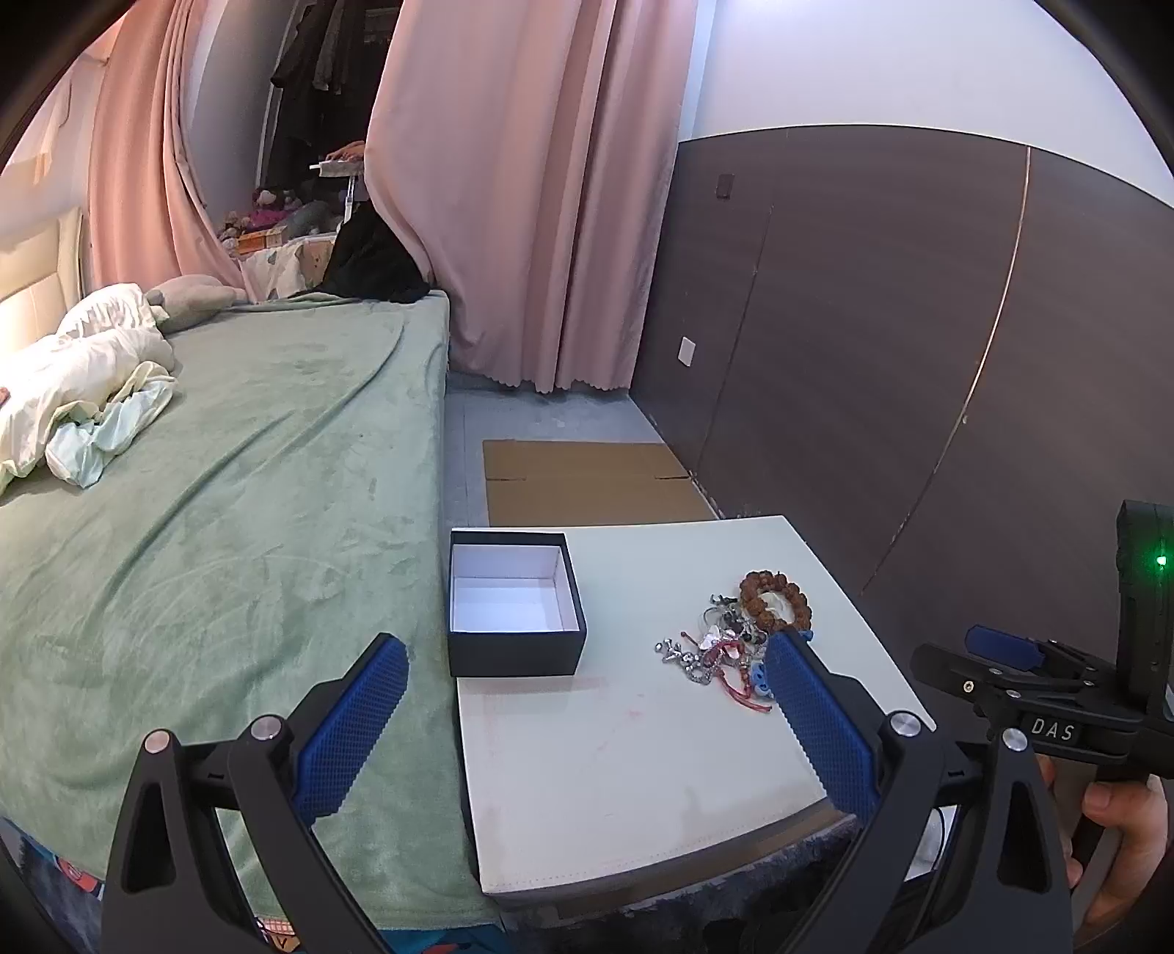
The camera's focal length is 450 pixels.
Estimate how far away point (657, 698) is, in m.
0.352
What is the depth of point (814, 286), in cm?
90.3
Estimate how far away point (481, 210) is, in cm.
136.9
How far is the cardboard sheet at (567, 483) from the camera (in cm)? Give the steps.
Real size ≈ 67.6 cm
Opposite edges: (486, 483), (692, 483)
Size in the image = 692 − 486 = 206 px
Distance = focal length × real size / size in the image = 450 × 67.6 / 206 = 147.7 cm
